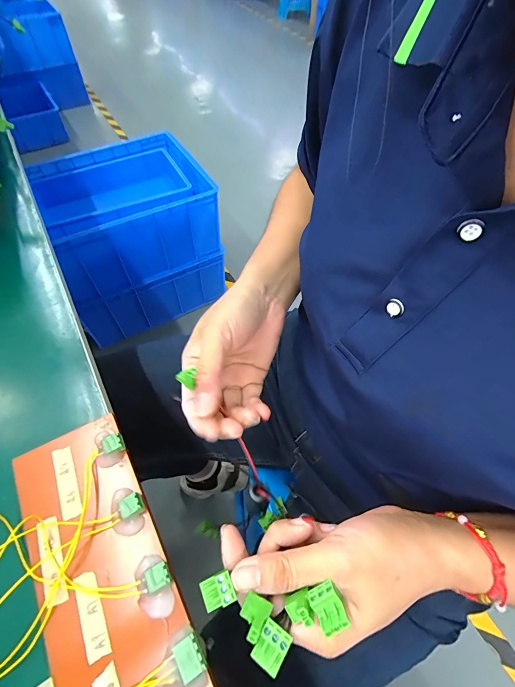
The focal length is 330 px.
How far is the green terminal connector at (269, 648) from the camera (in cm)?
17.6
